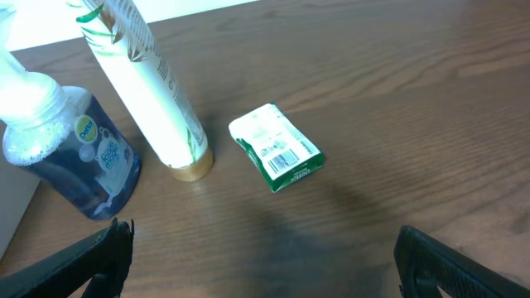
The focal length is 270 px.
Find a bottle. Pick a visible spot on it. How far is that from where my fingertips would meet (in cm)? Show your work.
Where the fingertips would meet: at (262, 246), depth: about 9.5 cm
Bottle: at (65, 144), depth: about 19.8 cm
Ahead = object depth - fingertip depth = 19.8 - 9.5 = 10.3 cm
Right of the fingertips: about -14.7 cm
Down from the fingertips: about -3.7 cm
Straight-line distance = sqrt(ahead^2 + right^2 + down^2) = sqrt(10.3^2 + (-14.7)^2 + (-3.7)^2) = 18.3 cm
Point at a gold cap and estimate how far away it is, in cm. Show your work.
Position in the image: (190, 173)
Edges: (176, 178), (212, 157)
Span in pixels = sqrt((212 - 176)^2 + (178 - 157)^2) = 42 px
True span: about 4.0 cm
Depth = focal length * true span / span in pixels = 270 * 4.0 / 42 = 25.7 cm
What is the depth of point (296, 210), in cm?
23.3
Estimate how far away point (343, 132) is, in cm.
28.4
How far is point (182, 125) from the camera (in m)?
0.223
